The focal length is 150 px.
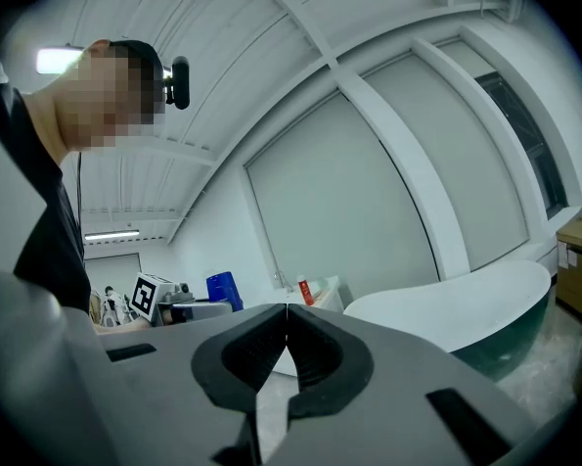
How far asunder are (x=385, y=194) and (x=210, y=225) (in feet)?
8.21

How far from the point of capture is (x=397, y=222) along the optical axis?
108.3cm

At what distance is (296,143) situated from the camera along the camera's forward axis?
60.45 inches

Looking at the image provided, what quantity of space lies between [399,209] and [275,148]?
153.1cm

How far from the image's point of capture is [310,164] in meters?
1.47

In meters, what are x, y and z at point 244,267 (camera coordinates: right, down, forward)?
(-0.630, 0.468, 1.892)

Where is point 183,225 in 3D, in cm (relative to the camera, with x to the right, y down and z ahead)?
(-266.8, -18.9, 315.7)

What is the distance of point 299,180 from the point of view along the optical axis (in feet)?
5.08

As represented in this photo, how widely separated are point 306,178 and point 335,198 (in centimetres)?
38.8

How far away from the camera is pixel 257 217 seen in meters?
1.83

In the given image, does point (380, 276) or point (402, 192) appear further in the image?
point (380, 276)

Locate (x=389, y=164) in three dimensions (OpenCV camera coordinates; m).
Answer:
(0.849, -0.583, 1.074)

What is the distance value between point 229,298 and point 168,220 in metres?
3.70

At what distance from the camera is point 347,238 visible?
1.32 metres

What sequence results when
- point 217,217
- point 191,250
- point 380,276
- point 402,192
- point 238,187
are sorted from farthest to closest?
point 191,250, point 217,217, point 238,187, point 380,276, point 402,192

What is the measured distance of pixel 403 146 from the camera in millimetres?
860

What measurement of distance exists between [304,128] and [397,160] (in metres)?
1.05

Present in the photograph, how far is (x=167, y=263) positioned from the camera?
3844 millimetres

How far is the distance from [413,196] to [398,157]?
13.04 inches

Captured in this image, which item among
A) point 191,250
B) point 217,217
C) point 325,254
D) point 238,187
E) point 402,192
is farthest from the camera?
point 191,250

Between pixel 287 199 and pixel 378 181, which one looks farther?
pixel 287 199

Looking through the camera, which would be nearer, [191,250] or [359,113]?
[359,113]

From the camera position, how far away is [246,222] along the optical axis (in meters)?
1.81
